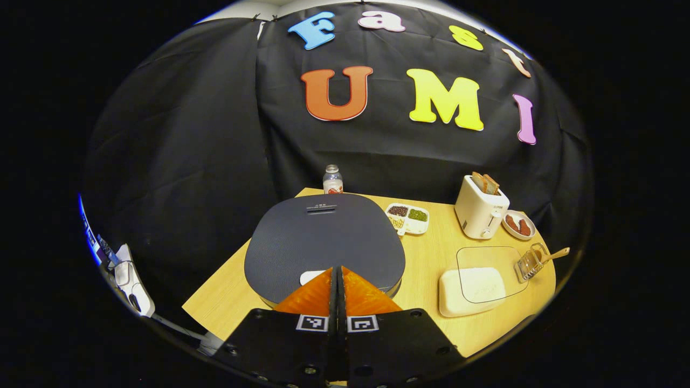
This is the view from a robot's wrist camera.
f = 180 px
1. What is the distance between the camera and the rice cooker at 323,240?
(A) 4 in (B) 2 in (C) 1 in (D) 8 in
(D) 8 in
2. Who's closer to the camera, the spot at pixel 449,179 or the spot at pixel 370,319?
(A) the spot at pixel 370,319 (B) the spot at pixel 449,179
(A) the spot at pixel 370,319
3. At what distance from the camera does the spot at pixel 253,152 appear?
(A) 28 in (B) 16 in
(A) 28 in
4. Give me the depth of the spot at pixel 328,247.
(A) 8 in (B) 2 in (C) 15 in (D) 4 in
(A) 8 in
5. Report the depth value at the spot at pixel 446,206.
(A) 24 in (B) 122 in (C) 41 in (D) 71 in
(A) 24 in
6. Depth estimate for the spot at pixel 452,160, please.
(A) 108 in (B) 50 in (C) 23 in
(C) 23 in
